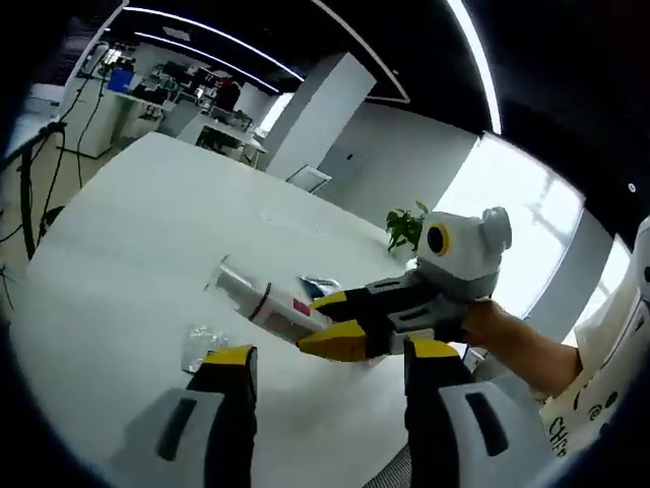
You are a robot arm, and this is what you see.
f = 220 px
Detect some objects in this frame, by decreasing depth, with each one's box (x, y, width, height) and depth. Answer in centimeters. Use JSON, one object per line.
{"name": "white desk", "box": [178, 114, 88, 40], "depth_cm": 159.4}
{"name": "green potted plant", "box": [386, 201, 44, 59], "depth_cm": 110.6}
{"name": "clear plastic packet", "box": [299, 276, 42, 24], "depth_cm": 42.4}
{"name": "clear plastic packet", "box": [182, 324, 47, 50], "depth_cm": 18.3}

